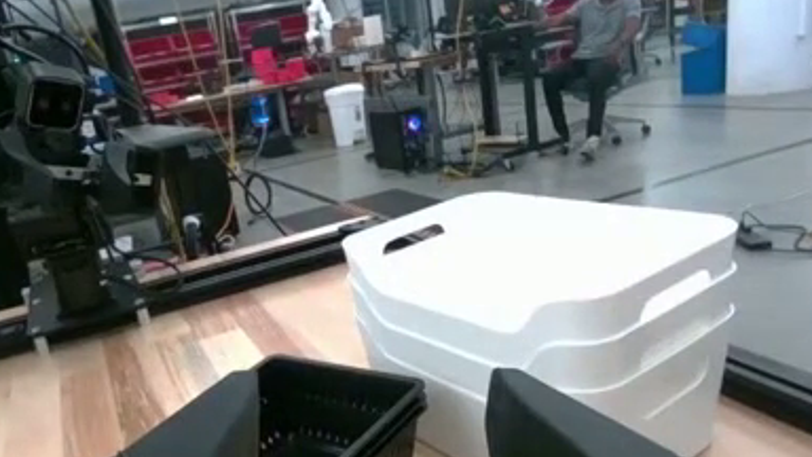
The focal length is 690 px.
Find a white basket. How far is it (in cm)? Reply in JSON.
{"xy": [540, 271], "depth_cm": 46.9}
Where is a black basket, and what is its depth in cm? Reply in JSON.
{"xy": [337, 409], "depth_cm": 42.5}
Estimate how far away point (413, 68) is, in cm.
445.1
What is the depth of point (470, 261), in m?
0.502
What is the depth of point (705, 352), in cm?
37.6
